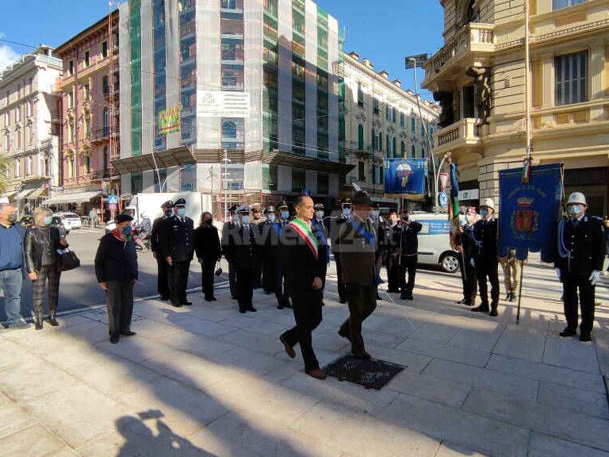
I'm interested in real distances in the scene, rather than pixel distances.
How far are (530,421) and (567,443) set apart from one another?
32cm

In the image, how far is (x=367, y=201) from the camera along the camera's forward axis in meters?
4.88

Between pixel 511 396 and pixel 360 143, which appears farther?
pixel 360 143

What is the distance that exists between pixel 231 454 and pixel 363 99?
136ft

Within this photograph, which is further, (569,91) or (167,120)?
(167,120)

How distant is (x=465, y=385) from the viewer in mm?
3908

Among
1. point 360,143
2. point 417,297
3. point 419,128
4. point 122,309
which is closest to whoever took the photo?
point 122,309

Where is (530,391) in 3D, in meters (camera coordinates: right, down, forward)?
(2.23, 1.60, 3.78)

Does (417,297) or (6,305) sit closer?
(6,305)

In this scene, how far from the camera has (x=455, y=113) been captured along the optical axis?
61.1 feet

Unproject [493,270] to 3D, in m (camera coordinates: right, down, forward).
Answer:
(3.38, 0.76, 6.86)

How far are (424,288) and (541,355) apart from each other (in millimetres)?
4566

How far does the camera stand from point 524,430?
3.10 meters

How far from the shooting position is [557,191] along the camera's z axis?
19.9 ft

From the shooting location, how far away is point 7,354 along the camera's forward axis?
4.99 meters

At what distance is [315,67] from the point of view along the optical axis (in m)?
33.8

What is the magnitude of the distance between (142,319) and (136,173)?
31.0 m

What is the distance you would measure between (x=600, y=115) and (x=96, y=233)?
31747 millimetres

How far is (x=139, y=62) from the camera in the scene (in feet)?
108

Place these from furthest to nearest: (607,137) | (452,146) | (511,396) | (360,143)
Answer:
(360,143)
(452,146)
(607,137)
(511,396)

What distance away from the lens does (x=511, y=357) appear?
469 centimetres

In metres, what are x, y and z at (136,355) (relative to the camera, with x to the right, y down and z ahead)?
(-2.10, 1.59, 4.91)

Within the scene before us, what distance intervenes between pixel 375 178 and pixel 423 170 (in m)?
20.4
